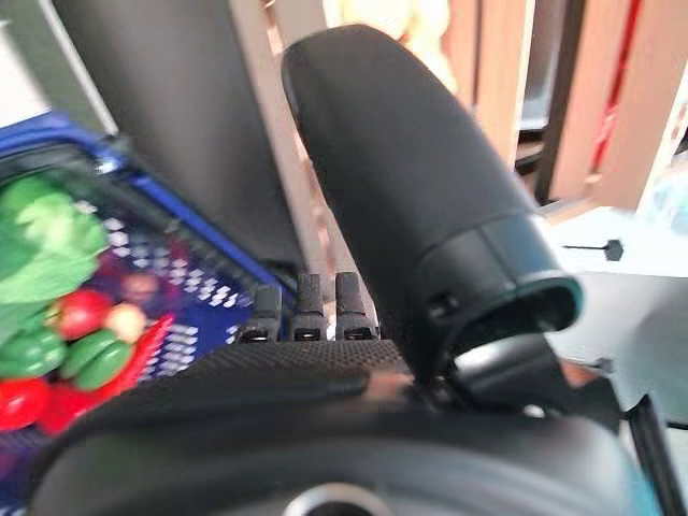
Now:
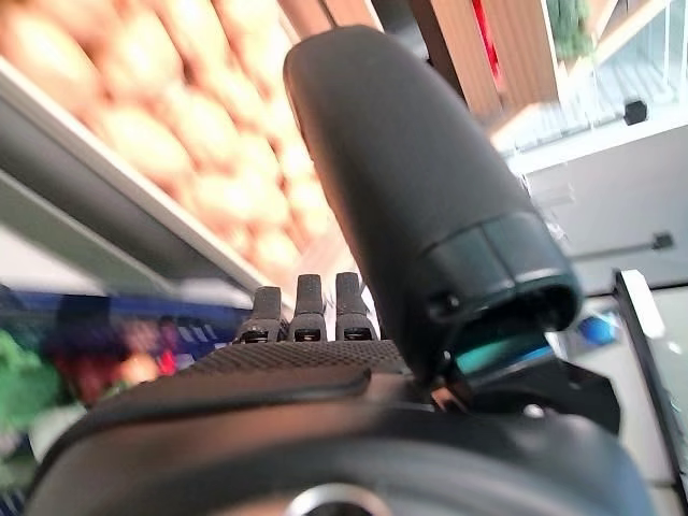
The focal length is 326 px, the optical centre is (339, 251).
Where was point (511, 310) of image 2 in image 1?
on the gripper
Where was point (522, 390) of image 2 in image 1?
on the gripper
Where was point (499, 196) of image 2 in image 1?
on the gripper
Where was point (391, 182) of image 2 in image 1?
on the gripper
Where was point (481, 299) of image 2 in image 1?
on the gripper
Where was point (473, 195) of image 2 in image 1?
on the gripper
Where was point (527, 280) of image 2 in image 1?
on the gripper
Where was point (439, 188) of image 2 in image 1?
on the gripper
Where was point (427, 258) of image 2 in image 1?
on the gripper
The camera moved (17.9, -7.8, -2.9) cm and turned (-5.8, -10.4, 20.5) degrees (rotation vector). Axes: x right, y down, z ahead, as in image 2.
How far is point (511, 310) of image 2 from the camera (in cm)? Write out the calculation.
Match in image 1: it moves with the camera, so can't triangulate
Estimated depth ≈ 5.7 cm
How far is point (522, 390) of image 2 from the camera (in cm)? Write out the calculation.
Match in image 1: it moves with the camera, so can't triangulate
Estimated depth ≈ 5.6 cm
